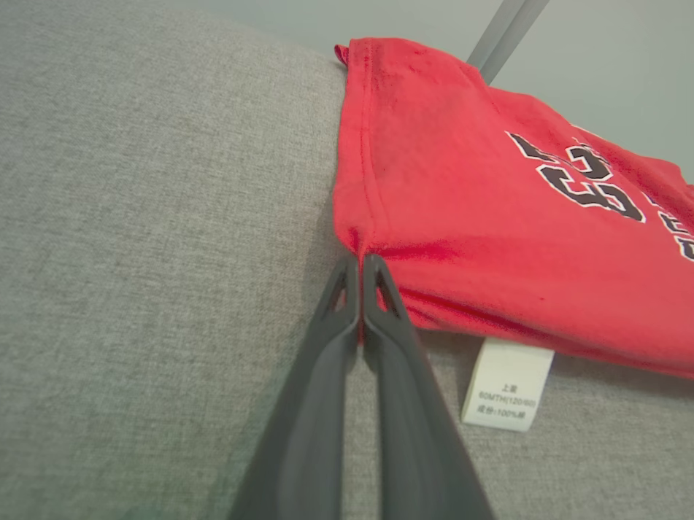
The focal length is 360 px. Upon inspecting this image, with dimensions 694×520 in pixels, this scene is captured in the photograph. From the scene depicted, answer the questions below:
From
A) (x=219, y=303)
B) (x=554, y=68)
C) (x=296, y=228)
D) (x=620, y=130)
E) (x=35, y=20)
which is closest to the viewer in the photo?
(x=219, y=303)

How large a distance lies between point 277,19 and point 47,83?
17.40 inches

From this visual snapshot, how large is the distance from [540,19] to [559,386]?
1.926 ft

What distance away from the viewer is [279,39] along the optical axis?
0.251 metres

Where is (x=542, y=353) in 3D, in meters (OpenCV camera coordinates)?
(0.072, 0.034, 0.131)

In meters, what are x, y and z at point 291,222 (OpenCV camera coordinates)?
(-0.023, -0.016, 0.148)

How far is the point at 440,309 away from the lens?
125 millimetres

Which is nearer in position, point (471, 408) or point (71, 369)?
point (71, 369)

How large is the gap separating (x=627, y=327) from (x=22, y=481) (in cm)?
19.5

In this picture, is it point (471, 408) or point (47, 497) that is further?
point (471, 408)

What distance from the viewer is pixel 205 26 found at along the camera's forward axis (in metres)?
0.223

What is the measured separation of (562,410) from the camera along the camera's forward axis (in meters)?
0.142

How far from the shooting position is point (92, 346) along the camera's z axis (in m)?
0.100

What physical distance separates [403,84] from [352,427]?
0.205 metres

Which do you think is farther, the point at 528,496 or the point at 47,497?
the point at 528,496

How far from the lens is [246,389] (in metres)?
0.108

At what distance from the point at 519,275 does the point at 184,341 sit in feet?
0.410

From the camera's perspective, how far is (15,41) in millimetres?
158

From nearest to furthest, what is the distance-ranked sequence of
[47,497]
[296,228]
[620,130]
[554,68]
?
[47,497] → [296,228] → [554,68] → [620,130]

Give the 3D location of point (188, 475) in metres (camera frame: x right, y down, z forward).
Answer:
(-0.040, 0.055, 0.092)

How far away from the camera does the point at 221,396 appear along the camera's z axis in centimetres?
10.4

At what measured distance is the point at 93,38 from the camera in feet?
0.581

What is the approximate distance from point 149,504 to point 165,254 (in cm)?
7.3
